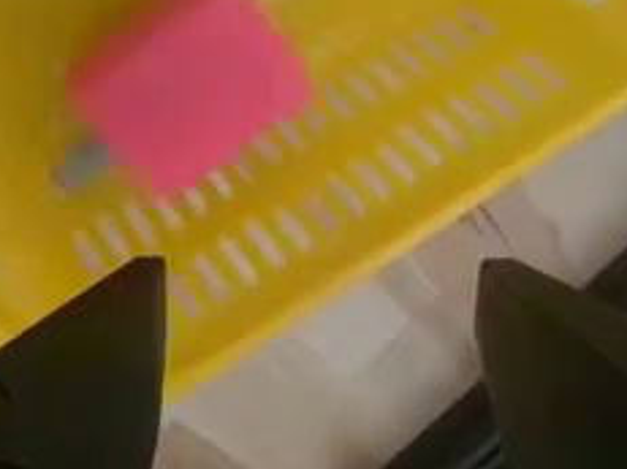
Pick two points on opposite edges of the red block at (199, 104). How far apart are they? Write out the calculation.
True size ≈ 3.3 cm
Endpoints: (142, 23), (236, 156)
Size in the image = √((236 − 142)² + (156 − 23)²) = 163 px
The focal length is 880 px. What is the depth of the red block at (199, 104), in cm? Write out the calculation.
Distance = focal length × true size / size in the image = 880 × 3.3 / 163 = 17.8 cm
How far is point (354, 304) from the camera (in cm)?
28.2
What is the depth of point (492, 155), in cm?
17.8
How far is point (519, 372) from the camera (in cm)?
9.3
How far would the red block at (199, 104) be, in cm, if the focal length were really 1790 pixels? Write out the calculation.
Distance = focal length × true size / size in the image = 1790 × 3.3 / 163 = 36.2 cm
